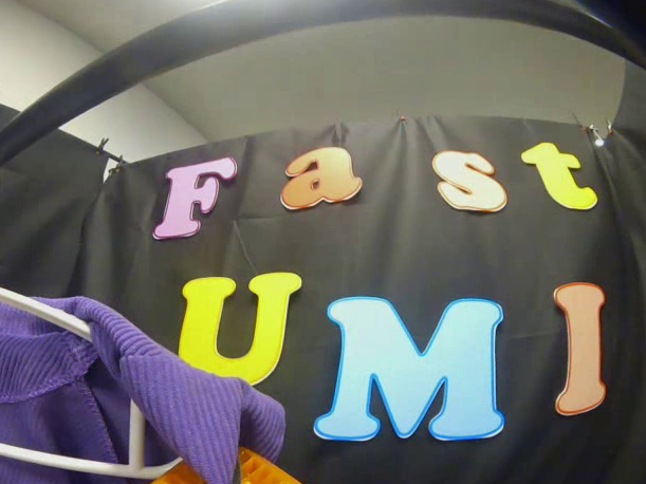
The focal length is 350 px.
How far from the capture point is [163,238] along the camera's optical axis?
0.914 meters

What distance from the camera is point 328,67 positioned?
193.2 centimetres

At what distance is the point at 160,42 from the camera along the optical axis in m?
0.083

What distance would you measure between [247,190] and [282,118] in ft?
5.412

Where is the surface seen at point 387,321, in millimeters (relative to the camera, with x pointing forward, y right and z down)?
(660, 135, 174)

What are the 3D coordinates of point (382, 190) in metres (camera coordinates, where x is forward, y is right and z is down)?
(0.828, 0.151, -0.144)

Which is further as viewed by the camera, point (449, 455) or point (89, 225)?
point (89, 225)

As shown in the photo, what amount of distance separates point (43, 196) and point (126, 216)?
1.070 feet

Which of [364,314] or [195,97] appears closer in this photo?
[364,314]

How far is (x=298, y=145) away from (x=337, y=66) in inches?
54.34

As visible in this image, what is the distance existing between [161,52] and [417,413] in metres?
0.675

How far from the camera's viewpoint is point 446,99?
2.131 metres

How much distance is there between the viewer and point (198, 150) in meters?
1.059

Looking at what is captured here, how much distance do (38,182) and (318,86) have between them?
5.956ft

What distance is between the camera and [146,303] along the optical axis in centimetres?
81.6

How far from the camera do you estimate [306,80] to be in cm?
203.3

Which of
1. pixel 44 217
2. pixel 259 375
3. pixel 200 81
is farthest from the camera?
pixel 200 81

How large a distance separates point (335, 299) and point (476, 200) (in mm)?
439

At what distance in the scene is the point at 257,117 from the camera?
91.00 inches

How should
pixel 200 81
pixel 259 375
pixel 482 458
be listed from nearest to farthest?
pixel 482 458 < pixel 259 375 < pixel 200 81

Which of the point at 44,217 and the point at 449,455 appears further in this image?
the point at 44,217

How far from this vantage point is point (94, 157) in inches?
43.83

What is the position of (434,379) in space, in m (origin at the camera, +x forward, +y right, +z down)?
(0.582, 0.230, 0.280)
